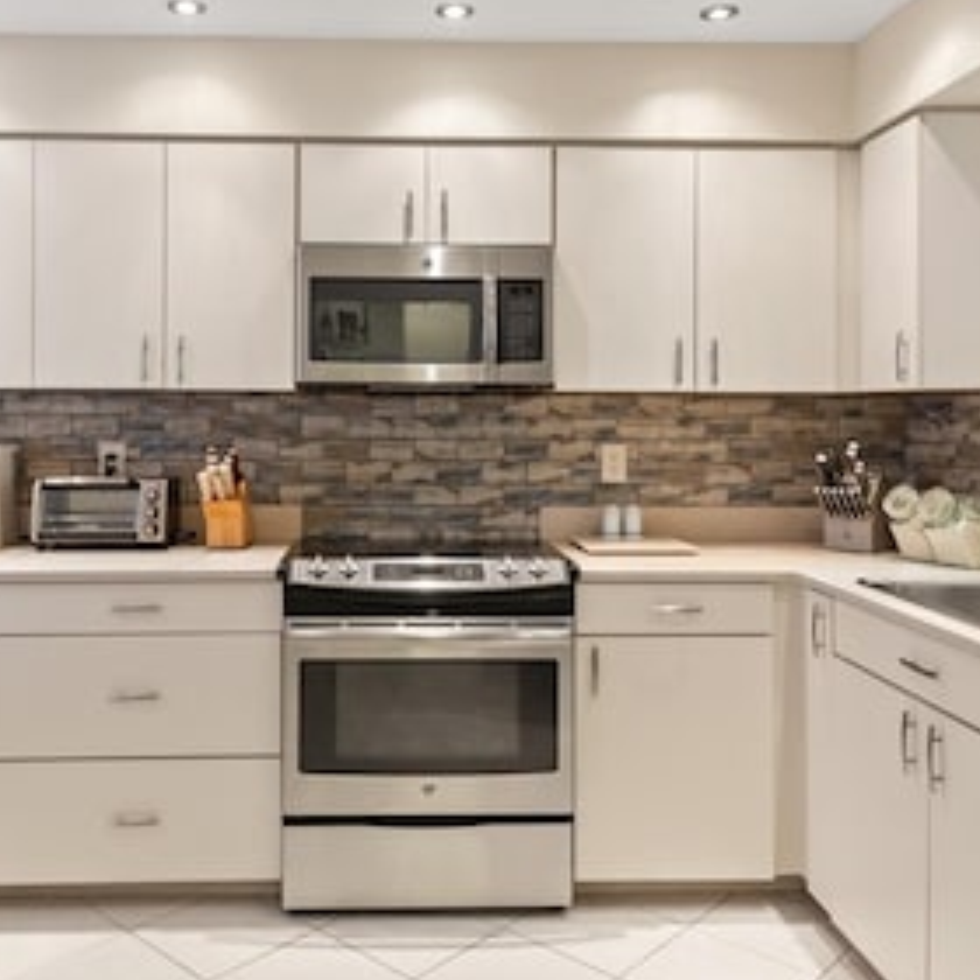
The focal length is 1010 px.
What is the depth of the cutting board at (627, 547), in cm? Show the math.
Endpoints: (574, 547), (698, 547)
Actual size ~ 39.3 cm
Apparent size = 698 - 574 = 124 px
Depth = focal length * actual size / apparent size = 1010 * 39.3 / 124 = 320.1 cm
